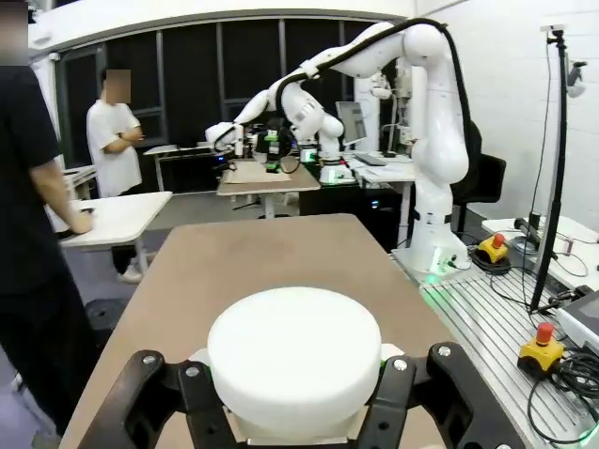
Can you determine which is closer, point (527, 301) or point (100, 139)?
point (527, 301)

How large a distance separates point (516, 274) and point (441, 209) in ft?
1.203

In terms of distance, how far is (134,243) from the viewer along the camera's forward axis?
117.8cm

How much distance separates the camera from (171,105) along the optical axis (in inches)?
169.57

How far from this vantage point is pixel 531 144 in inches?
97.50

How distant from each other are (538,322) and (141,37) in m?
5.090

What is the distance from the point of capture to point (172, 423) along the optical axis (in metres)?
0.364

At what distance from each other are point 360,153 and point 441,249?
2.018 metres

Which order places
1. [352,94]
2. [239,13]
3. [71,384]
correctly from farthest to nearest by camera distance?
[352,94] → [239,13] → [71,384]

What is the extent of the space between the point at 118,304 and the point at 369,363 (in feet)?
5.322

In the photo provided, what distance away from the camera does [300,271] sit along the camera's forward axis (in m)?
0.755

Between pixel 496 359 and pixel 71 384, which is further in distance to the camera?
pixel 71 384

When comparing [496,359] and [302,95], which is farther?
[302,95]

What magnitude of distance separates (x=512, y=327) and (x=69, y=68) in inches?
230.61

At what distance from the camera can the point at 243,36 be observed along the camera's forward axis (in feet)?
13.513

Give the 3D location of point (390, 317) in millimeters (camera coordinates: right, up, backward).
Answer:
(163, -166, -577)

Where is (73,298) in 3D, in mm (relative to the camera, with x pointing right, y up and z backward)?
(-722, -233, -905)

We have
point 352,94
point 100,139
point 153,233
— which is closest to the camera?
point 100,139

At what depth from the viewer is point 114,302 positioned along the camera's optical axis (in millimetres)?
1425

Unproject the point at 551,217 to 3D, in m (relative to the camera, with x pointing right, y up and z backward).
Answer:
(0.554, 0.018, -0.604)

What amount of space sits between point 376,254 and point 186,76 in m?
4.327

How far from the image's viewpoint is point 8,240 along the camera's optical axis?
663 mm

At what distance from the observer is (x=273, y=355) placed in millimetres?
92
